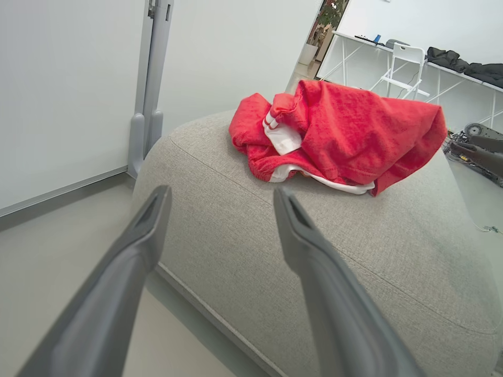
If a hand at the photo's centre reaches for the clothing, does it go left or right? Right
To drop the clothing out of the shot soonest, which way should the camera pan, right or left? Left
